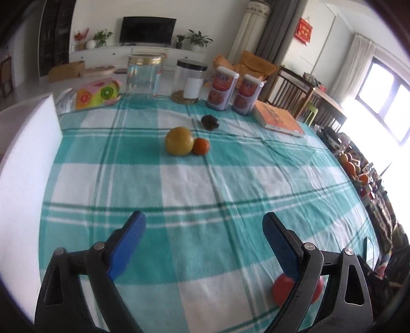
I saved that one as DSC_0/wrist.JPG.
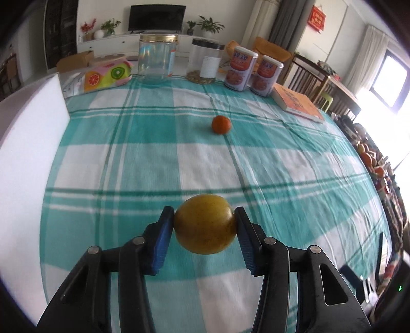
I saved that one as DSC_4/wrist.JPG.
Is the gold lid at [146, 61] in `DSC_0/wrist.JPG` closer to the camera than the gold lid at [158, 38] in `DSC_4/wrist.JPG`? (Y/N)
N
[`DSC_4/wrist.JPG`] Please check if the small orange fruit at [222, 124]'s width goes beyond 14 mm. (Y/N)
Y
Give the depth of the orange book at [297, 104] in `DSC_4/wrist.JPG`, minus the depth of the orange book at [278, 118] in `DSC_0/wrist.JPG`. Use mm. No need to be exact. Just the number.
-78
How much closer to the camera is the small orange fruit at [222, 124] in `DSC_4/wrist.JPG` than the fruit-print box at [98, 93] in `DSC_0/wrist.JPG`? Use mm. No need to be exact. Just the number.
48
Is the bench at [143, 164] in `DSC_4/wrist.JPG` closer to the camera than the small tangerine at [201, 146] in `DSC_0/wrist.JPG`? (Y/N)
Y
